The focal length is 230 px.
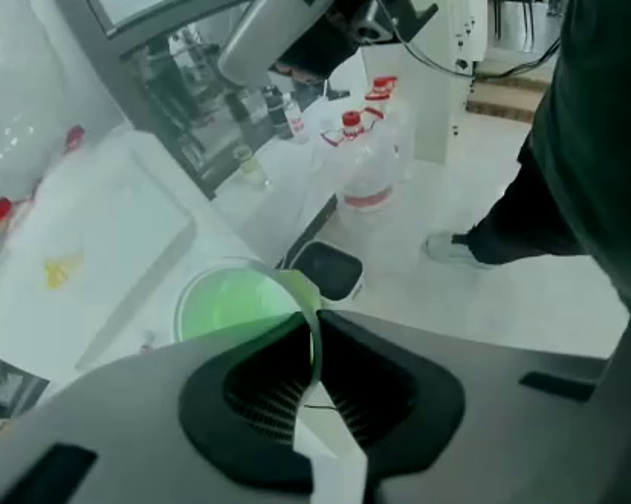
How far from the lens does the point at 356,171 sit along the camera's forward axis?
0.75 metres

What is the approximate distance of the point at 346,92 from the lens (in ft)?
3.53

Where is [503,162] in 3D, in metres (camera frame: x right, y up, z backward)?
(1.090, 0.462, -1.053)

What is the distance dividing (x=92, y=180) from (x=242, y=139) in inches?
39.04

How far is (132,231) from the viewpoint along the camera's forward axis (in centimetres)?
20.0

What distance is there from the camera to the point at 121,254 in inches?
7.83

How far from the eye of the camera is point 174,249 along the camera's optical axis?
0.819 feet

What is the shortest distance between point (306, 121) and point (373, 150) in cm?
48.3

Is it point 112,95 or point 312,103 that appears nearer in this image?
point 112,95

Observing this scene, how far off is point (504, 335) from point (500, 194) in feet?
2.27

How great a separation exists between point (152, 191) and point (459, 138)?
163.4 cm

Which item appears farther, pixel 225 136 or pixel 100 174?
pixel 225 136

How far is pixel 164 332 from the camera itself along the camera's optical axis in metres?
0.28

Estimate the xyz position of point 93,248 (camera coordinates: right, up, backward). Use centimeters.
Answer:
(-21.4, -0.7, -17.3)

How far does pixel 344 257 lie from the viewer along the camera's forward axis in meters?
0.81

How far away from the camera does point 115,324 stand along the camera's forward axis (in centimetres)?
21.9

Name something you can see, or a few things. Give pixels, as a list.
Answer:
- cup [231,304]
